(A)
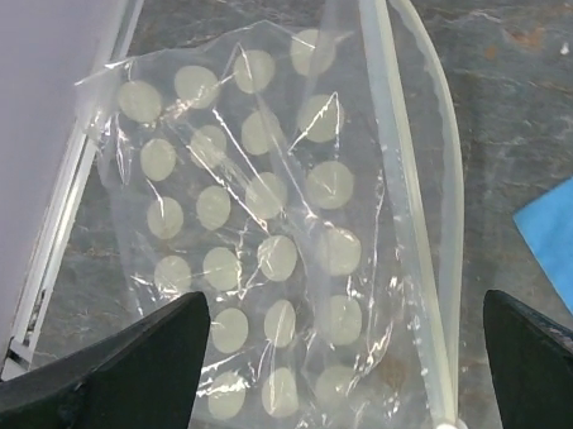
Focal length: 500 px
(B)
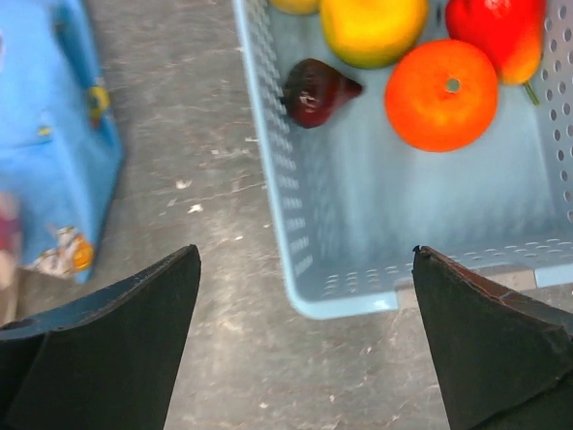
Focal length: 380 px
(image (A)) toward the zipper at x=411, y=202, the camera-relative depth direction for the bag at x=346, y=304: closer
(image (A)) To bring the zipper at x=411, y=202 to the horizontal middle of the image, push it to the left.
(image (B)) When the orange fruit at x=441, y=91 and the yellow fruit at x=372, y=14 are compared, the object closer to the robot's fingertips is the orange fruit.
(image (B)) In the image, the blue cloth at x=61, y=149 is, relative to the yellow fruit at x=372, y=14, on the left.
